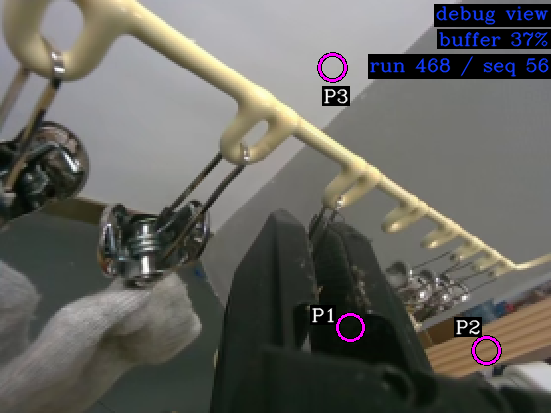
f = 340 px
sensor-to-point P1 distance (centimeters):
6.5
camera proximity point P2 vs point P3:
point P2
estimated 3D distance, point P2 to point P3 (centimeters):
65.8
